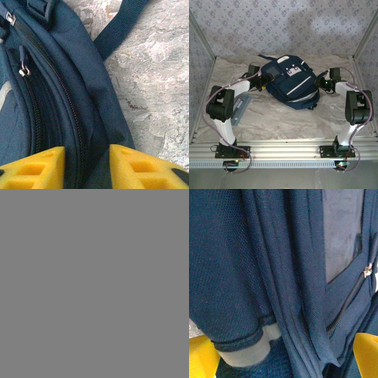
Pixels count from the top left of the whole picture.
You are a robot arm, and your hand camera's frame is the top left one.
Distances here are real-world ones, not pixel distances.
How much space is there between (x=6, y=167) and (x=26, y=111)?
1.67 inches

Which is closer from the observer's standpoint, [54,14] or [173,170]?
[173,170]

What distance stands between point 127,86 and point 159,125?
4.0 centimetres

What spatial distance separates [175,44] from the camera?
120 millimetres

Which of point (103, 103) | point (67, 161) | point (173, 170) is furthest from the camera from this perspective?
point (103, 103)

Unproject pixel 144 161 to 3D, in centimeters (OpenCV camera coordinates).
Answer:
(2.3, 3.1, 7.2)

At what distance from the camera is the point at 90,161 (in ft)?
0.38

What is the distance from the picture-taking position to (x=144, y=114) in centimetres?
12.9

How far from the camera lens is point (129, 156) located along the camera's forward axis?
0.08m

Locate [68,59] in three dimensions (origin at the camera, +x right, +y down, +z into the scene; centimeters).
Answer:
(-2.2, -3.0, 13.0)

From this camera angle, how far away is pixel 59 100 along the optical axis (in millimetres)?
110

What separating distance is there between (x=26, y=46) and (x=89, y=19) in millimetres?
72

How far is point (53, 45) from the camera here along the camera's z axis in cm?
13.0

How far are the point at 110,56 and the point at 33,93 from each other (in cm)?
7.8

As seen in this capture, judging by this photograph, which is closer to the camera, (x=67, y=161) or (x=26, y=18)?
(x=67, y=161)

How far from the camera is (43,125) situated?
10.6cm

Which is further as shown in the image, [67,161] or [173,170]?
[67,161]

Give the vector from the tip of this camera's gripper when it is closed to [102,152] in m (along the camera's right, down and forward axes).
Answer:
(0.011, 0.009, 0.026)

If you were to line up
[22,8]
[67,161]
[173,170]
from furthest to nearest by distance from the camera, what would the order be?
[22,8] > [67,161] > [173,170]

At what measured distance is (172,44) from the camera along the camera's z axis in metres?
0.12

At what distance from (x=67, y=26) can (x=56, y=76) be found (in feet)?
0.19

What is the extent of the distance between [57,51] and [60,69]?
17mm

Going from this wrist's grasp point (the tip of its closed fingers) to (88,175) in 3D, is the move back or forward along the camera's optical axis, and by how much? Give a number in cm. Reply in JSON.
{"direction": "forward", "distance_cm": 2.3}

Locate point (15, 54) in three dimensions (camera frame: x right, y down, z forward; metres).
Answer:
(-0.068, -0.034, 0.128)

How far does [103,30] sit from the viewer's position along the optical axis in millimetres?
146

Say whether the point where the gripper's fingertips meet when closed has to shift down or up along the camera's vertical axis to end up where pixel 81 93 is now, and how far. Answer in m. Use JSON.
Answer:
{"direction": "up", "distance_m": 0.037}

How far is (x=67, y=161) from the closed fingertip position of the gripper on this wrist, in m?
0.02
